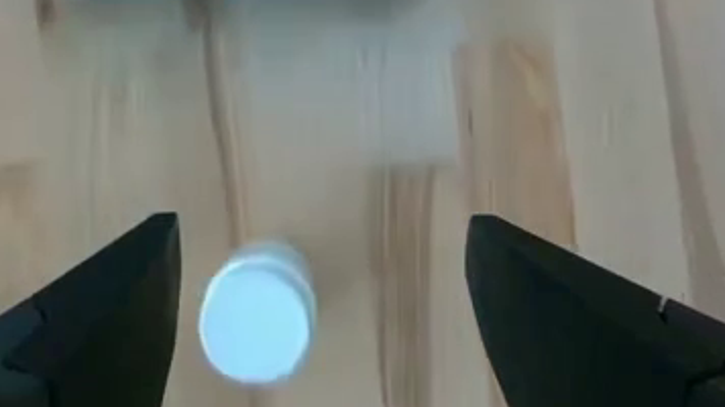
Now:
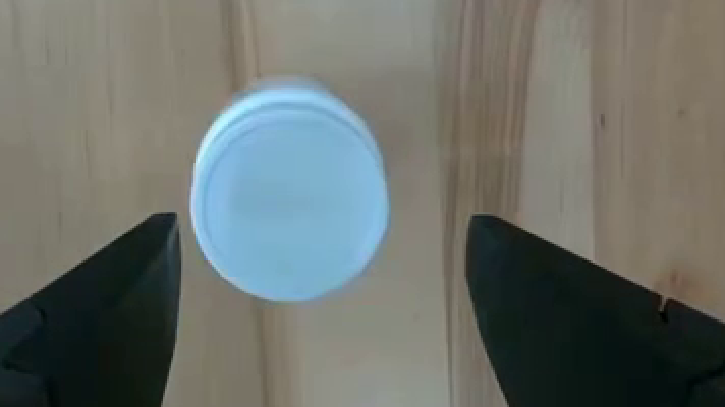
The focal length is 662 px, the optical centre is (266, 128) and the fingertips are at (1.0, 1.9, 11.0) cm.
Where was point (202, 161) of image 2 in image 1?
[207, 298]
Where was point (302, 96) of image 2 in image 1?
[265, 263]
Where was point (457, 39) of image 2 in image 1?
[379, 214]
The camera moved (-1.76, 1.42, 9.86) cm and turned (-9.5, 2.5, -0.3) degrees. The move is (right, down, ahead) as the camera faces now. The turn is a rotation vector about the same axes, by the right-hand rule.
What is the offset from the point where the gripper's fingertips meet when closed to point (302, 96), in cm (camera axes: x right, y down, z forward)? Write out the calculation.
In image 1: (265, 263)
Lens distortion: small
Corrected for the turn = (265, 263) rotated by (9.5, -2.5, 0.3) degrees = (236, 151)
Shift in x = 236 - 302 = -66 px
Pixels from centre = 236 - 266 = -30 px
Depth = (focal length · move right - pixels from centre · move ahead) / shift = (662 · (-1.76) - (-30) · 9.86) / (-66) = (-1165.12 - (-295.8)) / (-66) = -869.32 / (-66) = 13.2 cm
Right of the camera = (x - centre x) · depth / focal length = (302 - 266) · 13.2 / 662 = 0.7 cm
Down from the camera = (y - centre y) · depth / focal length = (96 - 128) · 13.2 / 662 = -0.6 cm
Offset = (right, down, depth) - fingertips = (0.7, -0.6, 13.2) - (1.0, 1.9, 11.0) = (-0.3, -2.5, 2.2) cm
Between the fingers? no
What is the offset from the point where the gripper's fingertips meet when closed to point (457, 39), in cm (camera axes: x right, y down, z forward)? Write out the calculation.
In image 1: (379, 214)
Lens distortion: small
Corrected for the turn = (379, 214) rotated by (9.5, -2.5, 0.3) degrees = (349, 104)
Shift in x = 349 - 457 = -108 px
Pixels from centre = 349 - 266 = 83 px
Depth = (focal length · move right - pixels from centre · move ahead) / shift = (662 · (-1.76) - 83 · 9.86) / (-108) = (-1165.12 - 818.38) / (-108) = -1983.5 / (-108) = 18.4 cm
Right of the camera = (x - centre x) · depth / focal length = (457 - 266) · 18.4 / 662 = 5.3 cm
Down from the camera = (y - centre y) · depth / focal length = (39 - 128) · 18.4 / 662 = -2.5 cm
Offset = (right, down, depth) - fingertips = (5.3, -2.5, 18.4) - (1.0, 1.9, 11.0) = (4.3, -4.4, 7.4) cm
Between the fingers? no
